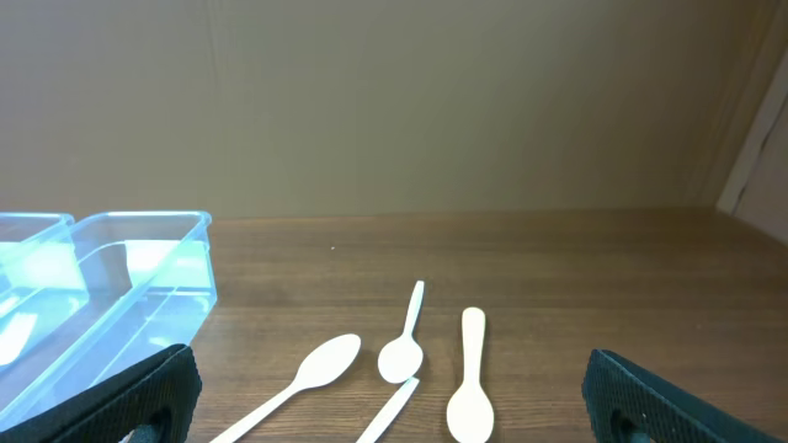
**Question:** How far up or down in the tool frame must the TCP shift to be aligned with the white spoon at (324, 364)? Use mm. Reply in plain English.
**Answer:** The up/down offset of the white spoon at (324, 364) from the tool axis, in the gripper's own frame, is 184 mm down.

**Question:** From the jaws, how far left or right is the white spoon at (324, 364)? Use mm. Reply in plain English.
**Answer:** The left/right displacement of the white spoon at (324, 364) relative to the tool tip is 58 mm to the left.

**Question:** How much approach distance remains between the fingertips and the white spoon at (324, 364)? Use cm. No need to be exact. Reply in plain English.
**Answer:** The white spoon at (324, 364) lies ahead of the gripper tips, along the gripper axis, by 19 cm.

